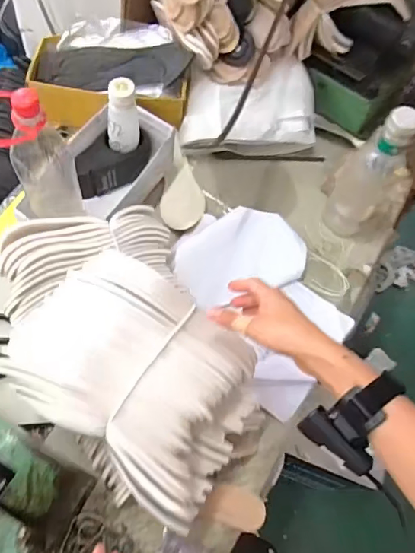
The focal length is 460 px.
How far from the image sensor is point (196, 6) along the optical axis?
77.9 cm

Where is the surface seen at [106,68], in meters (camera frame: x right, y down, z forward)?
(-0.182, -0.359, 0.839)

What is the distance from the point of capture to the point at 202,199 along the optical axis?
2.775 ft

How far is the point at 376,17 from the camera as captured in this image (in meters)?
0.865

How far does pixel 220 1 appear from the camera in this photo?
79.8 centimetres

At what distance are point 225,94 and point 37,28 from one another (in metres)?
0.518

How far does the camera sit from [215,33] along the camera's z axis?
819 mm

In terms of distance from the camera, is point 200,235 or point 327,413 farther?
point 200,235

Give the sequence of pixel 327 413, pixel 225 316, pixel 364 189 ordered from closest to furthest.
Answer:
1. pixel 327 413
2. pixel 225 316
3. pixel 364 189

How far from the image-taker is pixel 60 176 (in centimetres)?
60.2

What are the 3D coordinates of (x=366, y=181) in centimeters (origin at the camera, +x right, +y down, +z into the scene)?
(23.1, -13.5, 73.6)

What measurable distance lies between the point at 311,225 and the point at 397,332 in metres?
0.890

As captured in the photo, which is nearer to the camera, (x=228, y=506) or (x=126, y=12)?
(x=228, y=506)

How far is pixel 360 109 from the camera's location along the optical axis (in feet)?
2.956

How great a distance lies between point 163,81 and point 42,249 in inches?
15.96

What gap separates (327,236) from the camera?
84.9cm

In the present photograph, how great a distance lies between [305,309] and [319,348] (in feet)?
1.154

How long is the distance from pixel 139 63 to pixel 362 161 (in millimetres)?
408

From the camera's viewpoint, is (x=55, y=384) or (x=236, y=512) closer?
(x=55, y=384)

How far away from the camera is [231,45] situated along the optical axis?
0.823 metres

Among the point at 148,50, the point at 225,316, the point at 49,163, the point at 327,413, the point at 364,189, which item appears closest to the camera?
the point at 327,413

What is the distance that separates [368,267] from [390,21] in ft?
1.317

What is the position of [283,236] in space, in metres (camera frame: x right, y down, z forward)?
(0.121, -0.062, 0.795)
